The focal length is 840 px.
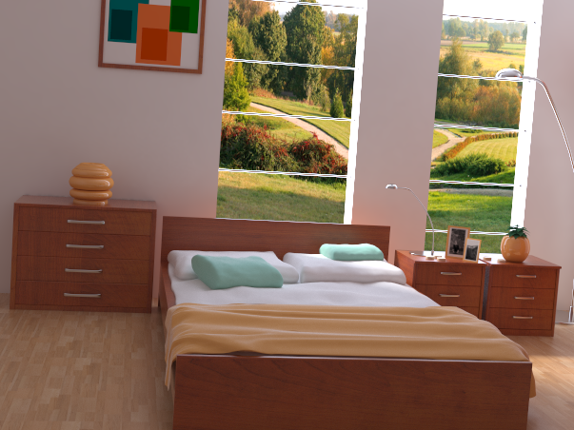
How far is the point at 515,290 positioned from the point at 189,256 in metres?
1.94

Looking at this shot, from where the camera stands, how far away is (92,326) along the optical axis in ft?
15.1

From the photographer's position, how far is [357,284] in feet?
15.5

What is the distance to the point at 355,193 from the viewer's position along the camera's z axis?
5546 millimetres

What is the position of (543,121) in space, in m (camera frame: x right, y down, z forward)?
(1.72, -0.63, 5.71)

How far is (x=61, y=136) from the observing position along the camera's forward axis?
16.9ft

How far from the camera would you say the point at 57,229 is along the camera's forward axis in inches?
190

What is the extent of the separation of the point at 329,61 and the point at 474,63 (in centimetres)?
128

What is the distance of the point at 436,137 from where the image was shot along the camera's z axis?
24.9 ft

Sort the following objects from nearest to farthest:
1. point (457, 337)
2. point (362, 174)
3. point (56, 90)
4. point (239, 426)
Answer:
1. point (239, 426)
2. point (457, 337)
3. point (56, 90)
4. point (362, 174)

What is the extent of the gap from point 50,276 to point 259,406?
2.06m

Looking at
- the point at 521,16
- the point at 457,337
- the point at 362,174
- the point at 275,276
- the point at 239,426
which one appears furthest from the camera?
the point at 521,16

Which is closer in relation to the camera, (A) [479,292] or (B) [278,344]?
(B) [278,344]

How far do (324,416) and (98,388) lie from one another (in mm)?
1005

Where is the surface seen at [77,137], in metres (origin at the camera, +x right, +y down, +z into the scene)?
(-1.30, -0.48, 5.18)

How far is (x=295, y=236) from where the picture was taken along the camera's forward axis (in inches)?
207

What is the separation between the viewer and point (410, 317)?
389 centimetres

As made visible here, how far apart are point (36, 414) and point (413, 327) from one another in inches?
63.5

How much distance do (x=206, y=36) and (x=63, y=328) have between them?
6.54 ft

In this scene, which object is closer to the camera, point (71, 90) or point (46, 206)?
point (46, 206)

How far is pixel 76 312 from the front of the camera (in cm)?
489

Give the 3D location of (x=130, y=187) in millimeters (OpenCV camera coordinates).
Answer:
(-983, -171, 5277)

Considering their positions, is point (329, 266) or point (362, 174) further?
point (362, 174)
